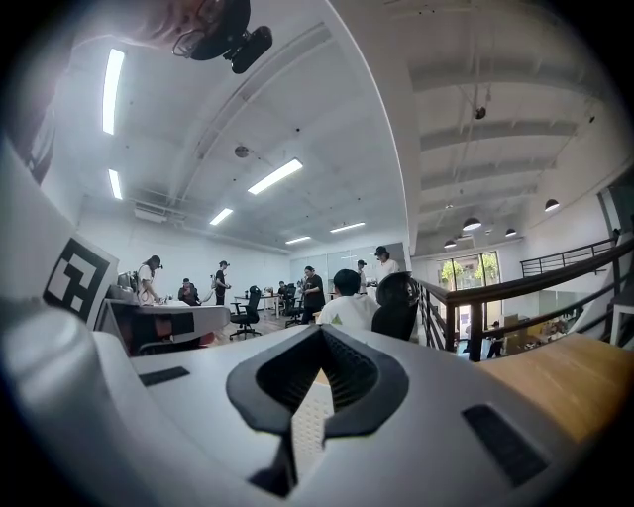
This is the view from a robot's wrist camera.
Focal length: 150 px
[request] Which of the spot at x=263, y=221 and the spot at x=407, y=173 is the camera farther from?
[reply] the spot at x=263, y=221
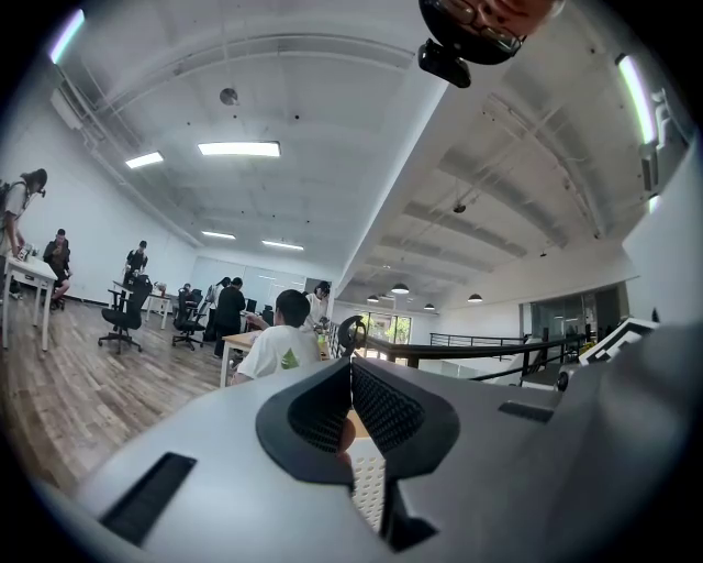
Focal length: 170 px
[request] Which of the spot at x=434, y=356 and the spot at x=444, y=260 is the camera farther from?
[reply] the spot at x=444, y=260
